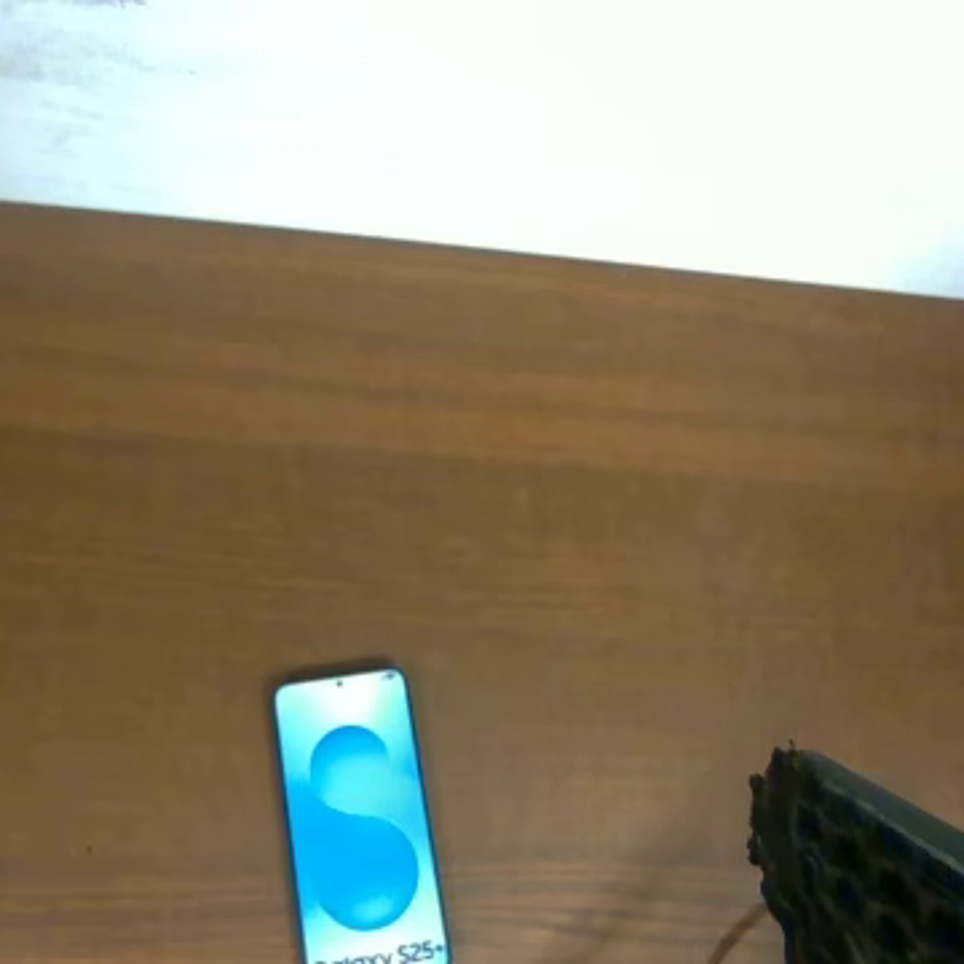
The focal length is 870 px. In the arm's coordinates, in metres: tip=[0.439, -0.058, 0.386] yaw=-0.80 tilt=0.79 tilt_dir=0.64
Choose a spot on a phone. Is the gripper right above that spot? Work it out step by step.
Phone: pixel (365, 879)
Going straight down, the gripper lands at: (272, 780)
Gap right in the picture ≈ 0.050 m
Gap up in the picture ≈ -0.049 m
Picture right, in the arm's axes = (cos(yaw), sin(yaw)) = (cos(-0.80), sin(-0.80)) = (0.697, -0.717)
Picture up, in the arm's axes = (-sin(yaw), cos(yaw)) = (0.717, 0.697)
Move = gap right * picture right + gap up * picture up = 0.050 * (0.697, -0.717) + (-0.049) * (0.717, 0.697) = (0.000, -0.070) m
New position = tip + move = (0.439, -0.058) + (0.000, -0.070) = (0.439, -0.128) m
Length of the move = sqrt(0.000^2 + (-0.070)^2) = 0.070 m
Lined up (within 0.02 m)? 0.070 >= 0.02, so no
